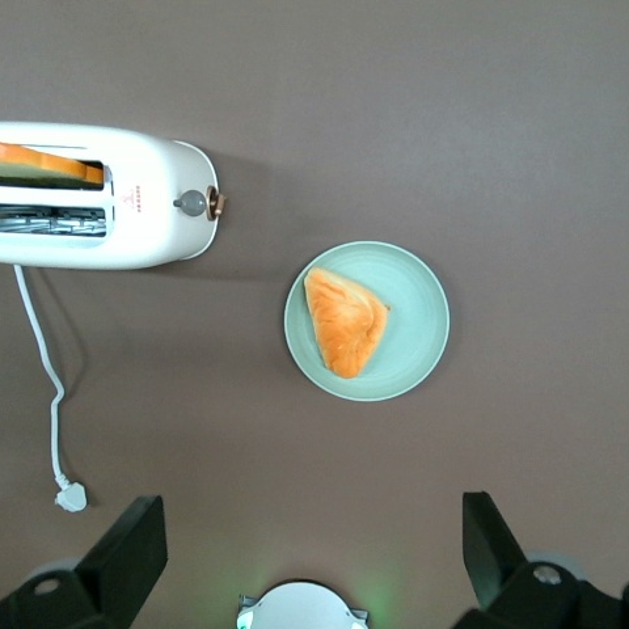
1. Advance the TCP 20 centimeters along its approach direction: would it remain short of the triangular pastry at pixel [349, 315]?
Yes.
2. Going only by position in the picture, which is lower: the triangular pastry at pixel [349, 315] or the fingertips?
The fingertips.
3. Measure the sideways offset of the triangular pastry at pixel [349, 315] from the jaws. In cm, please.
Right 0.6 centimeters.
